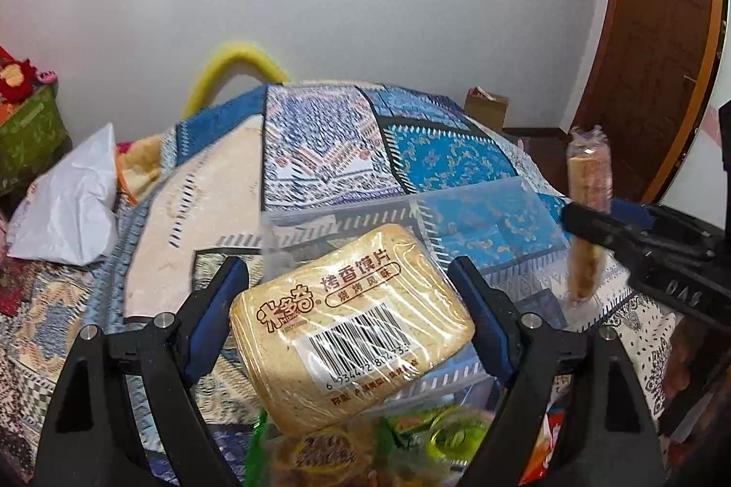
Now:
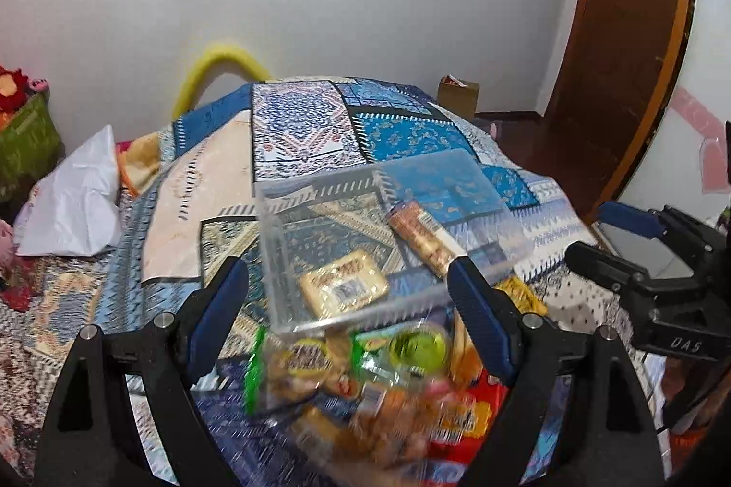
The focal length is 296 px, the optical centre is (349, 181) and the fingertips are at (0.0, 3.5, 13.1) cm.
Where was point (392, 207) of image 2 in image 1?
[432, 245]
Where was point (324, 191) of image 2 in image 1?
[349, 223]
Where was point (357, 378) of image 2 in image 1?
[387, 470]
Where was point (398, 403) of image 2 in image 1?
out of view
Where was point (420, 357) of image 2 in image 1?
[465, 450]
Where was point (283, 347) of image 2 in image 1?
[293, 439]
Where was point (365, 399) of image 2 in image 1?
out of view
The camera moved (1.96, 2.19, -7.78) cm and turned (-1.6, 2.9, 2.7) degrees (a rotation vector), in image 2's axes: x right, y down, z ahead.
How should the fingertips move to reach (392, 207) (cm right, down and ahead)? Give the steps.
In image 1: (432, 245)
Lens distortion: too large to triangulate
Depth by eye ≈ 37.8 cm
Right of the camera = (x - centre x) × depth / focal length = (392 - 349) × 37.8 / 296 = 5.5 cm
Down from the camera = (y - centre y) × depth / focal length = (207 - 181) × 37.8 / 296 = 3.3 cm
Offset = (right, down, depth) - fingertips = (5.5, 3.3, 37.8) - (0.0, 3.5, 13.1) = (5.5, -0.2, 24.7) cm
Is that point where the fingertips would close? no
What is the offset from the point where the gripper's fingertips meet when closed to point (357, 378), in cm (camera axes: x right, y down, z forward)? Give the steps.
In image 1: (387, 470)
Lens distortion: too large to triangulate
Depth by eye ≈ 20.4 cm
Right of the camera ≈ 0.7 cm
Down from the camera ≈ 16.2 cm
Offset = (right, down, depth) - fingertips = (0.7, 16.2, 20.4) - (0.0, 3.5, 13.1) = (0.7, 12.7, 7.3) cm
Is that point where the fingertips would close? no
